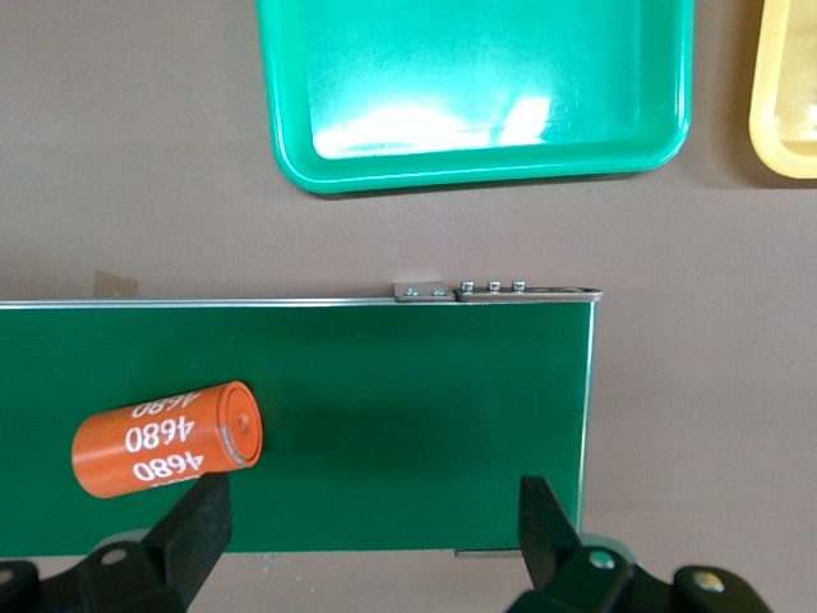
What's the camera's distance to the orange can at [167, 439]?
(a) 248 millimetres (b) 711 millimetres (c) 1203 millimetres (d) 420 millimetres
a
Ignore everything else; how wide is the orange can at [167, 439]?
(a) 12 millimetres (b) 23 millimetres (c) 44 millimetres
c
